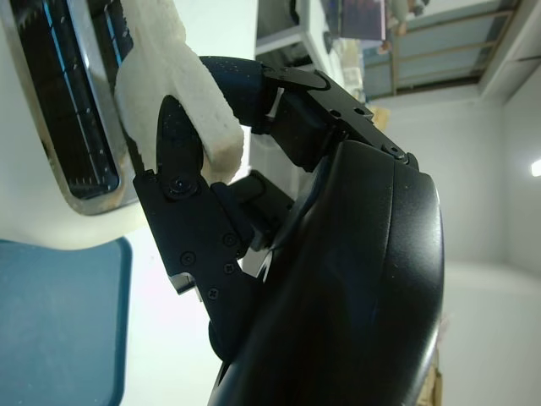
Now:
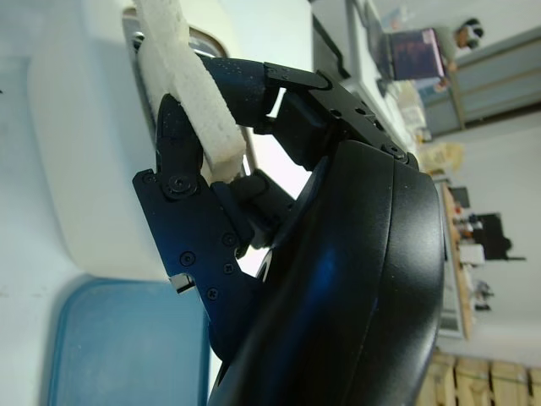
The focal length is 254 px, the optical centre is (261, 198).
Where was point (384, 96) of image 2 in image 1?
[329, 52]
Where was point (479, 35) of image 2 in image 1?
[425, 2]
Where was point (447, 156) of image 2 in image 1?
[376, 120]
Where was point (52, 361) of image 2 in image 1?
out of view
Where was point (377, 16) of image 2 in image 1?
out of view
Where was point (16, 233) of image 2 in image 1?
out of view
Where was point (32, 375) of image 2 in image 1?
out of view
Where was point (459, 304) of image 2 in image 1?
hidden
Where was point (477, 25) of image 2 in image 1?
out of view
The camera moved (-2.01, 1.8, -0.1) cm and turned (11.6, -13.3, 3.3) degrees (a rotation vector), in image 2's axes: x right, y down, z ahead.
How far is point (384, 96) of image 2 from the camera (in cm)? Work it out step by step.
Same point in image 1: (329, 52)
Lens distortion: small
Corrected for the turn = (329, 52) rotated by (-11.6, 13.3, -3.3) degrees = (380, 100)
Disparity in x = 380 - 384 = -4 px, too small to triangulate
Estimated depth ≈ 132.9 cm
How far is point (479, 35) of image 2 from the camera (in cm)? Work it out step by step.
Same point in image 1: (425, 2)
Lens distortion: too large to triangulate
Estimated depth ≈ 266.5 cm
